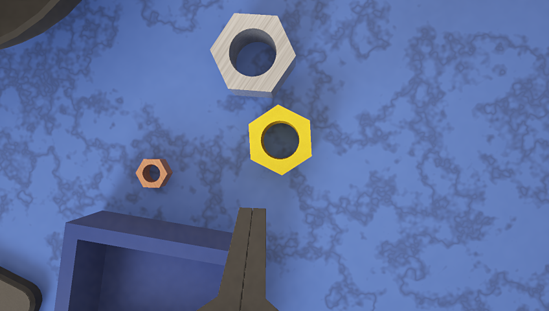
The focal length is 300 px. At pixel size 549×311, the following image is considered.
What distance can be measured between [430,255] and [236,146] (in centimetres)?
12.7

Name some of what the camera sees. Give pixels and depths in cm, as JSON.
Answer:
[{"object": "nut", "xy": [259, 139], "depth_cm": 16.0}]

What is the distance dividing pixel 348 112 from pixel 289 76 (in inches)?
1.57

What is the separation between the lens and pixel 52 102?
18.4 centimetres

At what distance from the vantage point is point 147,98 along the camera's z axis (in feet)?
0.59

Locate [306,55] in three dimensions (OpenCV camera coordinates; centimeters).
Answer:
(1.8, -5.7, 17.4)

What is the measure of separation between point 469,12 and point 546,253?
14.0 centimetres

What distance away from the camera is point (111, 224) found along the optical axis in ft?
0.53

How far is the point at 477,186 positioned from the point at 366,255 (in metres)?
0.07

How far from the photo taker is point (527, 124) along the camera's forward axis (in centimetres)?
16.8

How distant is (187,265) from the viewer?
0.18 metres

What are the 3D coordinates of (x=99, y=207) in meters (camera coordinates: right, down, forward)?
(-0.106, 0.032, 0.184)

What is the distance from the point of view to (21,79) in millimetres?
185

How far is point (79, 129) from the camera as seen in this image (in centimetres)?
18.4

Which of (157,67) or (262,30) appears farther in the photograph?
(157,67)

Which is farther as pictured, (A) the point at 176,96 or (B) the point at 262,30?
(A) the point at 176,96

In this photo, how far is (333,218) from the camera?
17.6 cm
